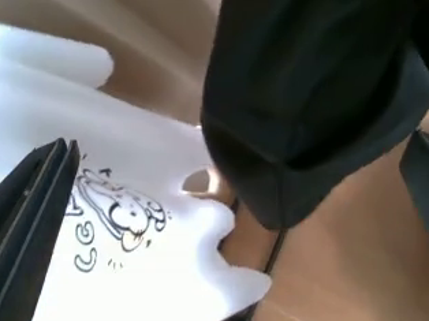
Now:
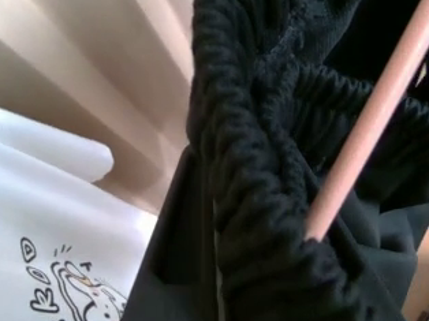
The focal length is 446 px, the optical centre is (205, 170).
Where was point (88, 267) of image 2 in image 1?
[107, 173]
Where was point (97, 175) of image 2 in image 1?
[100, 80]
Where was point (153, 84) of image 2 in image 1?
out of view
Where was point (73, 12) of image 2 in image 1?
out of view
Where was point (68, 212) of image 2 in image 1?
[76, 119]
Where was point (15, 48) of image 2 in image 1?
out of view
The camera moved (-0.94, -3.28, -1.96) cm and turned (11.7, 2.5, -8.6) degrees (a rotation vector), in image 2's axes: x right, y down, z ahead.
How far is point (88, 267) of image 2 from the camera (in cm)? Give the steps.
Match in image 1: (107, 173)
Lens distortion: small
Without the rotation = (107, 173) rotated by (-11.7, -2.5, 8.6) degrees = (78, 249)
Disparity in y = 249 − 267 = -18 px
Pixels from centre = 249 − 170 = 79 px
Depth = (focal length × move down − pixels from centre × move ahead) ÷ disparity = (446 × (-3.28) − 79 × (-1.96)) ÷ (-18) = (-1462.88 − (-154.84)) ÷ (-18) = -1308.04 ÷ (-18) = 72.7 cm
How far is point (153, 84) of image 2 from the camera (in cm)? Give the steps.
Match in image 1: out of view, so can't triangulate
Estimated depth ≈ 91.3 cm
